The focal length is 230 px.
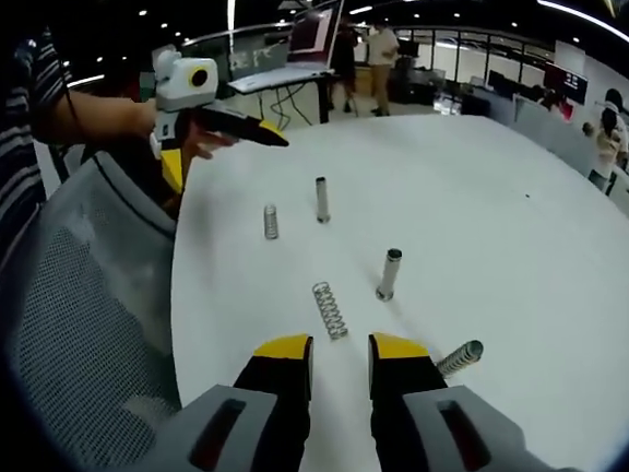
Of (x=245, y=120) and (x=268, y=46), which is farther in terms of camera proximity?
(x=268, y=46)

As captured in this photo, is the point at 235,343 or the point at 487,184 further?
the point at 487,184

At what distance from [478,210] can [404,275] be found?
0.610 feet

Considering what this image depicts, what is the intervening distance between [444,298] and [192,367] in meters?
0.242

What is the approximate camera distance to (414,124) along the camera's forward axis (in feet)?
1.948

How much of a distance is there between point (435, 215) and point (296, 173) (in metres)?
0.236

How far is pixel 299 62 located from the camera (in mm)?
626

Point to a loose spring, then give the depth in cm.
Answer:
(328, 308), 19.8 cm

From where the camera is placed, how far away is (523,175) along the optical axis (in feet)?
1.206

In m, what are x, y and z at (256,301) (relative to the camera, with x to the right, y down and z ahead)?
(-0.056, 0.062, 0.211)

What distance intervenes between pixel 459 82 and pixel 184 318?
5.698m

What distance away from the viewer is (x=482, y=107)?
2.875 metres

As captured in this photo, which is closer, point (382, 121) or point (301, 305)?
point (301, 305)

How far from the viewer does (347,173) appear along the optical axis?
0.375 m

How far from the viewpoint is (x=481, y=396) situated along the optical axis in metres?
0.115

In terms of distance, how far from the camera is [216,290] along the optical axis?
223 millimetres

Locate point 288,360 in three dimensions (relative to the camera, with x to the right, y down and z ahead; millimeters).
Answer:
(-11, 49, 83)

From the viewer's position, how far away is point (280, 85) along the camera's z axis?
499 millimetres

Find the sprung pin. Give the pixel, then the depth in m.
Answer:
(459, 357), 0.111 m
